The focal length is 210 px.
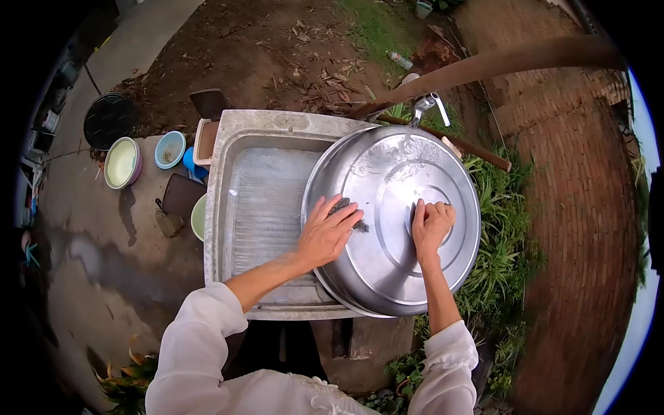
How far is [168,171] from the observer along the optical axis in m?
1.161

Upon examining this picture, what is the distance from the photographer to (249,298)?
0.317 meters

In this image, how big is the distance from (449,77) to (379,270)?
388mm

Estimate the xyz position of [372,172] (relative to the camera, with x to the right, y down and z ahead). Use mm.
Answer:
(68, -103, 452)

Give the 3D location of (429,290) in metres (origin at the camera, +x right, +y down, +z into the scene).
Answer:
(0.170, 0.135, 0.368)

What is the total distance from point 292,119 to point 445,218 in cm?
46.8

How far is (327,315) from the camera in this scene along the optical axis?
1.741ft

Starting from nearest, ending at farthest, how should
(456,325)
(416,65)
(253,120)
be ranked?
(456,325) < (416,65) < (253,120)

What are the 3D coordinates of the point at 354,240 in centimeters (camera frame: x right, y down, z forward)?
(2.8, 4.0, 43.3)

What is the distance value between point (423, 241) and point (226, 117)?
0.591m

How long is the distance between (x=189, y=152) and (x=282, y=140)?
88.7cm

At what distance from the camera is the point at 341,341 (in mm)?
1358

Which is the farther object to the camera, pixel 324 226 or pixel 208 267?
pixel 208 267

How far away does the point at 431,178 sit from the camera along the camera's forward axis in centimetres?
48.1

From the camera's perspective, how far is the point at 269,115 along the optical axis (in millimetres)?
516

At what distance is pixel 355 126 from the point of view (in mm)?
579

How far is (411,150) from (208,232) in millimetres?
543

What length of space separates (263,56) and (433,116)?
1658 mm

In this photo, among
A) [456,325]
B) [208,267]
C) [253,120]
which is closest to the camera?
[456,325]

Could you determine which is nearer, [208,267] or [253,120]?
[208,267]

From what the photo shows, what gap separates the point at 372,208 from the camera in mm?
446

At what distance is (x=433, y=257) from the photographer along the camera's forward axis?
0.398 meters

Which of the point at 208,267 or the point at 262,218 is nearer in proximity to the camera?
the point at 208,267
